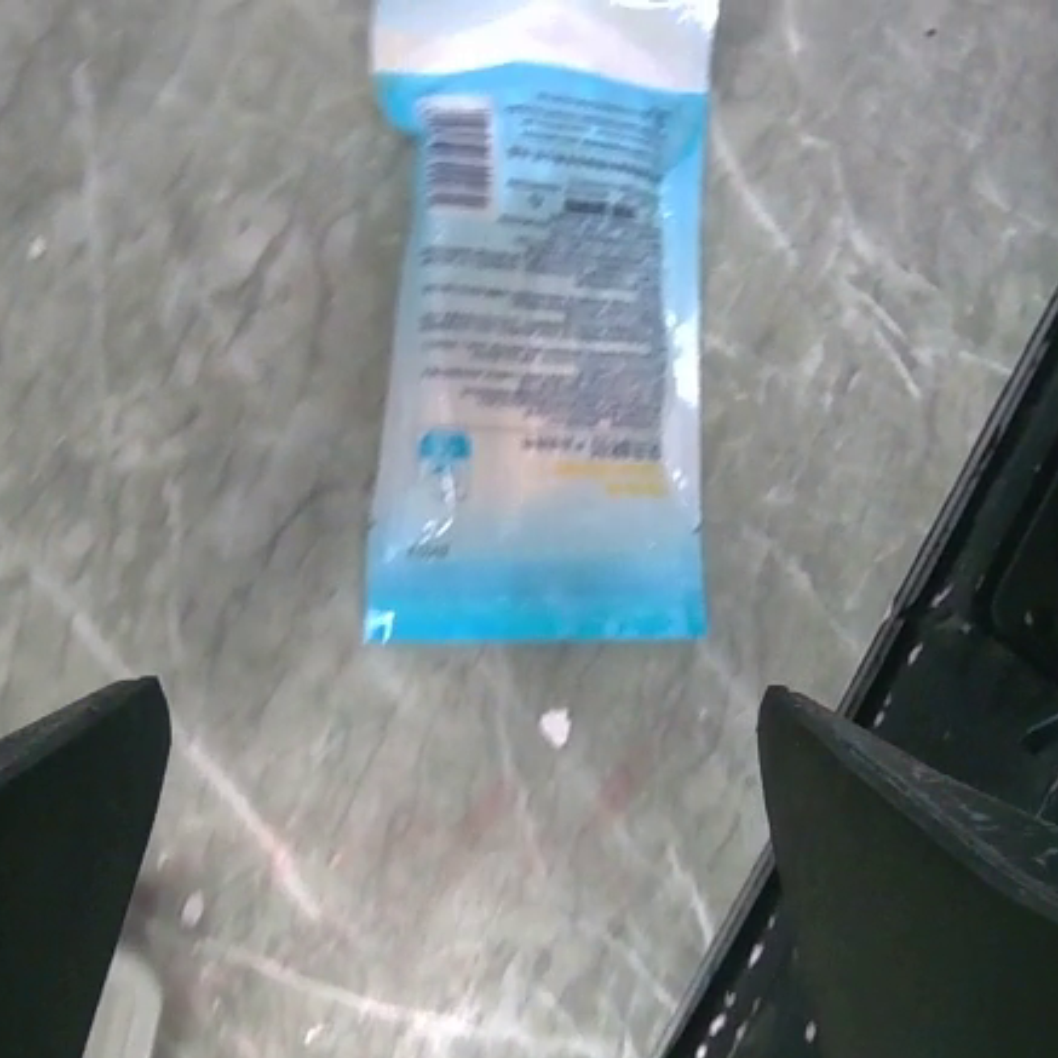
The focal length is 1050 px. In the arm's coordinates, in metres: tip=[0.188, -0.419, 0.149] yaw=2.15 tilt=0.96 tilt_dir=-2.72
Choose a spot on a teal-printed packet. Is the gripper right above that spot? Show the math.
Teal-printed packet: pixel (536, 521)
Where the gripper would land: (368, 678)
Error right in the picture ~ 0.043 m
Error up in the picture ~ 0.041 m
Picture right, in the arm's axes = (cos(yaw), sin(yaw)) = (cos(2.15), sin(2.15)) = (-0.547, 0.837)
Picture up, in the arm's axes = (-sin(yaw), cos(yaw)) = (-0.837, -0.547)
Move = error right * picture right + error up * picture up = 0.043 * (-0.547, 0.837) + 0.041 * (-0.837, -0.547) = (-0.058, 0.014) m
Target = tip + move = (0.188, -0.419) + (-0.058, 0.014) = (0.130, -0.405) m
Distance to move = sqrt((-0.058)**2 + 0.014**2) = 0.060 m
Lined up (within 0.02 m)? 0.060 >= 0.02, so no
